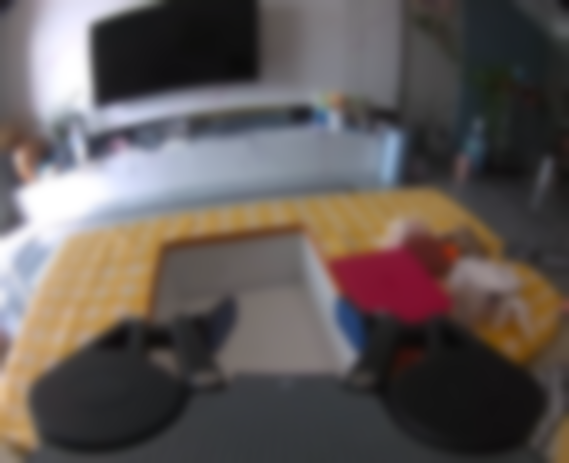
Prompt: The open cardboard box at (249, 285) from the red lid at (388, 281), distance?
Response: about 0.22 m

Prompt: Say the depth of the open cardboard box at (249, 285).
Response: about 0.42 m

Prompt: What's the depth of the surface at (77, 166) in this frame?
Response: about 1.45 m

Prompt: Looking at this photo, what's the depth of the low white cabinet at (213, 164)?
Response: about 1.66 m

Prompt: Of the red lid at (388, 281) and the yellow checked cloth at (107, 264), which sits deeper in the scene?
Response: the yellow checked cloth

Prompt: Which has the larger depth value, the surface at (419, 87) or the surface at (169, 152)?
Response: the surface at (419, 87)

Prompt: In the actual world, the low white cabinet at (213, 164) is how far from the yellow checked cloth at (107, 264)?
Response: about 1.31 m

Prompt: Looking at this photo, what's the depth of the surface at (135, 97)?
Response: about 1.39 m

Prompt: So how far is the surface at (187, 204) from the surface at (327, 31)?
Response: about 1.56 m

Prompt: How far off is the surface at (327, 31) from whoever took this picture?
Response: about 1.47 m

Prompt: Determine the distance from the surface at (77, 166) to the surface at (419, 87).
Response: about 2.83 m

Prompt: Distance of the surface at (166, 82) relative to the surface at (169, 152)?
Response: about 0.49 m

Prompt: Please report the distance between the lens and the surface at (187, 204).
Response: about 1.53 m

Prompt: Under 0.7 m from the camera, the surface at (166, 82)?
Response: no

